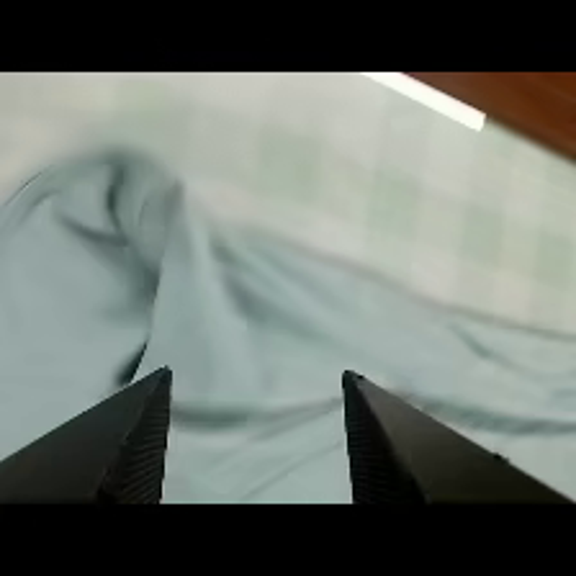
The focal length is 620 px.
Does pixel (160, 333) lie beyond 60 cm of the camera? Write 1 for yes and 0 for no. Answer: 0
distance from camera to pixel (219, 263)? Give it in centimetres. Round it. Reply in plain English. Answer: Looking through the camera, pixel (219, 263) is about 31 cm away.
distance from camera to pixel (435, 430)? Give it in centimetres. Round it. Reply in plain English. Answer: Looking through the camera, pixel (435, 430) is about 9 cm away.
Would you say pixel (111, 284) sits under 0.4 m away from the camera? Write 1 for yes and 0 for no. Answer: 1
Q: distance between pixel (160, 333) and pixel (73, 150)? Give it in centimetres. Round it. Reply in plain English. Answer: From pixel (160, 333) to pixel (73, 150) it is 9 cm.
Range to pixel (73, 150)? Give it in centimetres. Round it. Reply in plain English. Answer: The camera sees pixel (73, 150) at a depth of 27 cm.
